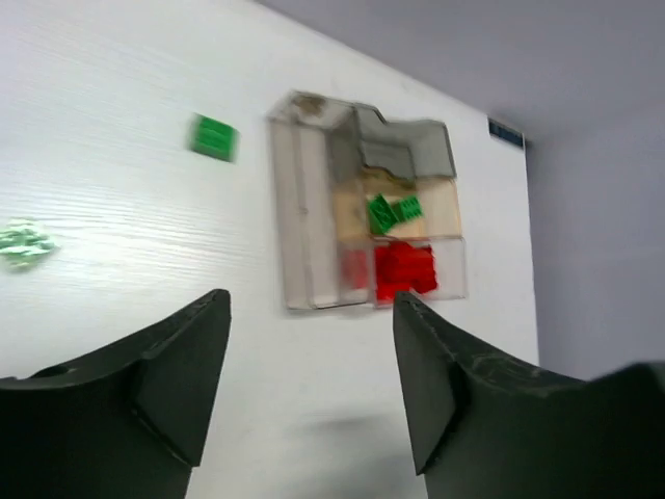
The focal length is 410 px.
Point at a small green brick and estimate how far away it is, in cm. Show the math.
Pixel: (213, 137)
Opposite edges: (194, 132), (234, 144)
Apparent size = sqrt((234 - 194)^2 + (144 - 132)^2) = 42 px
Actual size ≈ 4.3 cm
Depth = focal length * actual size / apparent size = 410 * 4.3 / 42 = 42.0 cm
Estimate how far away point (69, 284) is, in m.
0.344
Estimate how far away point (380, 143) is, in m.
0.564
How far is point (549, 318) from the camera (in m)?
0.765
